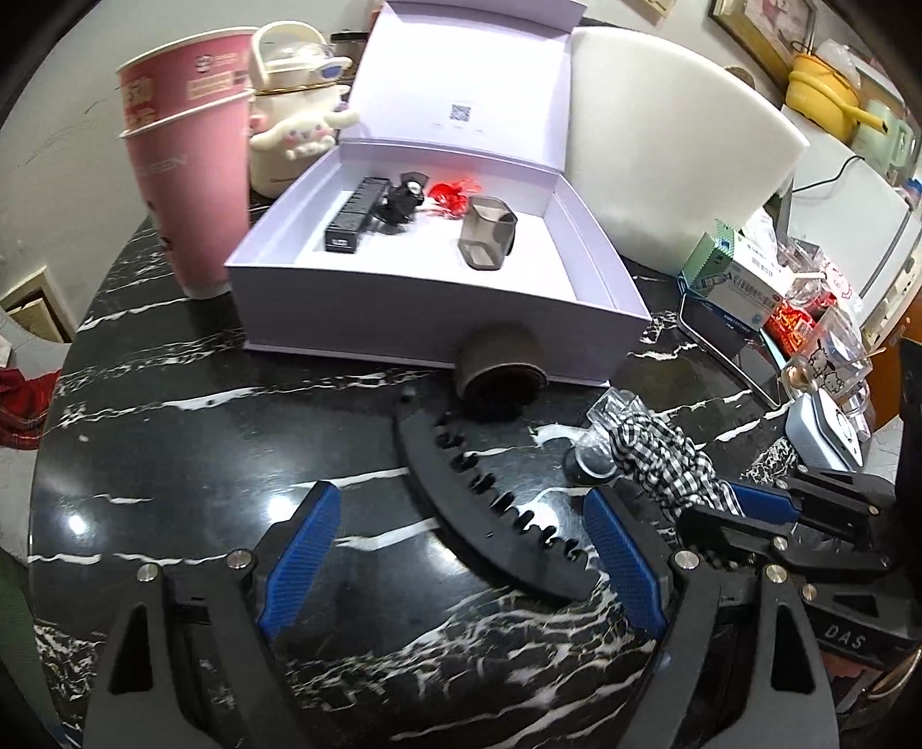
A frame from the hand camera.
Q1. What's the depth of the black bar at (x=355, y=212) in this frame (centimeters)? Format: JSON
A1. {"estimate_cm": 24.4}

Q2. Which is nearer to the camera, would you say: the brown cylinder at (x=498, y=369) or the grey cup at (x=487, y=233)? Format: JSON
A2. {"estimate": "brown cylinder"}

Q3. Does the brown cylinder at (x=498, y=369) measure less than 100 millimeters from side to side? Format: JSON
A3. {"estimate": true}

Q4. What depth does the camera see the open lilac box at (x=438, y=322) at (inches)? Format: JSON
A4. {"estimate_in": 6.7}

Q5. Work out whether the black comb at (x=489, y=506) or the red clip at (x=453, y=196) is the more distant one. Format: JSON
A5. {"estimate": "red clip"}

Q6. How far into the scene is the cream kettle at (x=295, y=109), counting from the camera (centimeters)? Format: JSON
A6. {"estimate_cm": 20.7}

